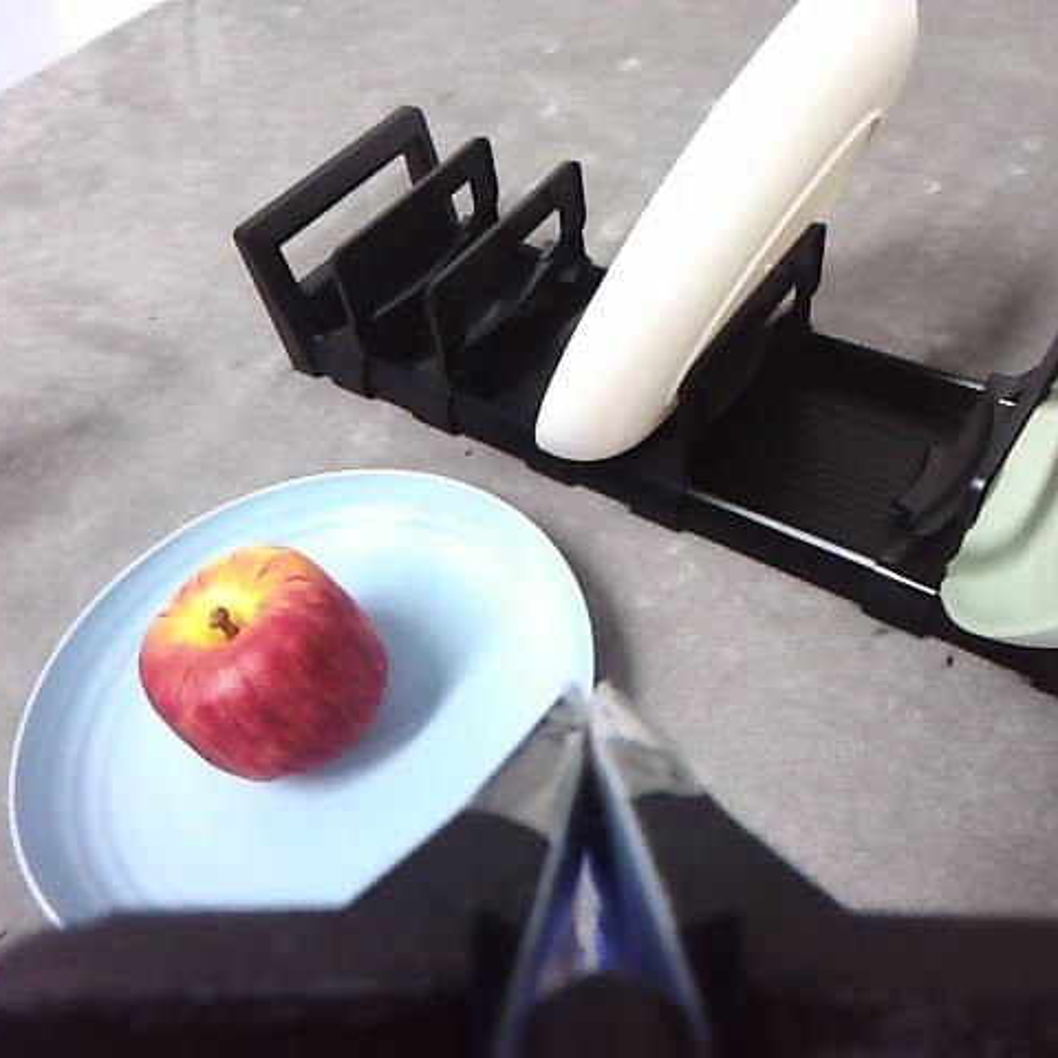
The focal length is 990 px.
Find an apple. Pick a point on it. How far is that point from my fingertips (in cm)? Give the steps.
Where the fingertips would meet: at (596, 764), depth ≈ 12.3 cm
Apple: at (263, 664), depth ≈ 29.3 cm
Ahead = object depth - fingertip depth = 29.3 - 12.3 = 17.0 cm
Right of the fingertips ≈ -9.7 cm
Down from the fingertips ≈ 1.1 cm
Total distance = sqrt(ahead^2 + right^2 + down^2) = sqrt(17.0^2 + (-9.7)^2 + 1.1^2) = 19.6 cm
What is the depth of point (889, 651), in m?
0.351
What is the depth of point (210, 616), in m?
0.308
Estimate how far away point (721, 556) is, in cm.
38.7
